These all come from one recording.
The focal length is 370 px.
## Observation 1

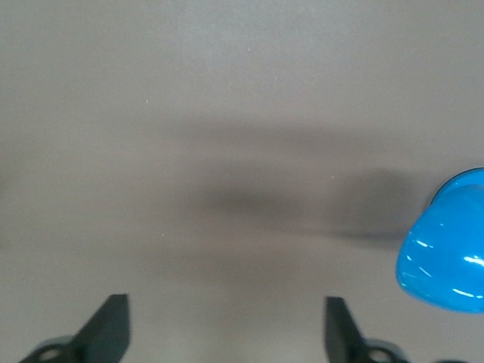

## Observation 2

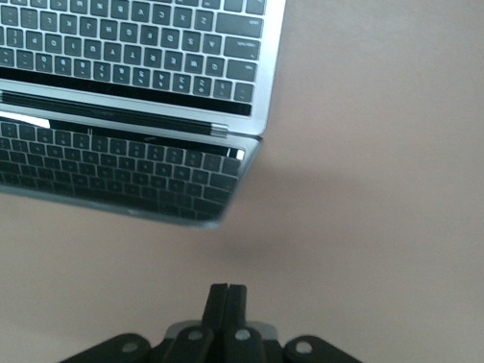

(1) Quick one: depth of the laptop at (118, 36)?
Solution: Around 330 mm
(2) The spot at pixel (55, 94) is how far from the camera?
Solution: Around 351 mm
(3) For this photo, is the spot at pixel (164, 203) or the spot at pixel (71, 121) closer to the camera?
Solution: The spot at pixel (164, 203)
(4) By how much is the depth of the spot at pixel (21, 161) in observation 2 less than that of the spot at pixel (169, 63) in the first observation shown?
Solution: 232 mm
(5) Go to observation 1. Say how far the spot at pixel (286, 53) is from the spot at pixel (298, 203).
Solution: Around 201 mm
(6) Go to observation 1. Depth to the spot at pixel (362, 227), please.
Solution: Around 525 mm
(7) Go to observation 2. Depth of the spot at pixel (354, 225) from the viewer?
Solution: Around 353 mm
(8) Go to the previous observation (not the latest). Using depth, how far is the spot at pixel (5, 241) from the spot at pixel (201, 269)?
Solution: Around 294 mm
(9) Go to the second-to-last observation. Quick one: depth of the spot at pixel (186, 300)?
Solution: Around 577 mm
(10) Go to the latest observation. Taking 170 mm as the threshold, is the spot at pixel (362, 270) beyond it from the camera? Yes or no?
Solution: Yes
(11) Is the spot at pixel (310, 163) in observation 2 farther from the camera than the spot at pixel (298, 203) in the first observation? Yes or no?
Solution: No
